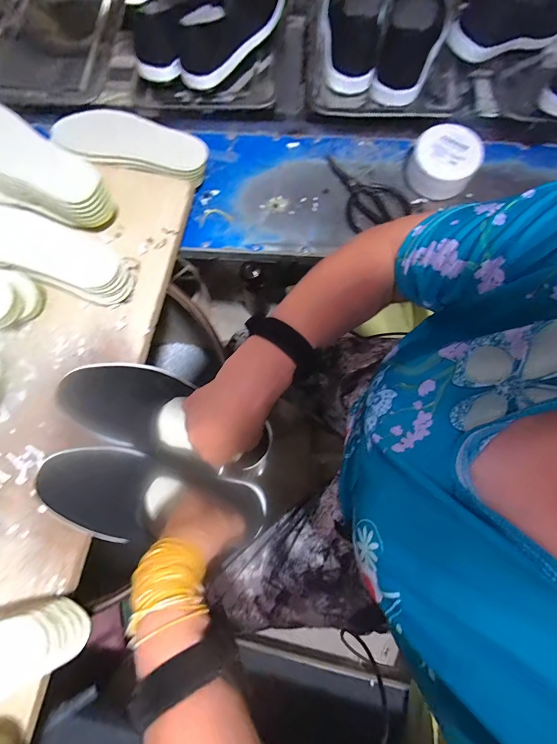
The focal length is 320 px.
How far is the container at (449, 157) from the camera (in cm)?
54.6
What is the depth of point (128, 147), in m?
0.52
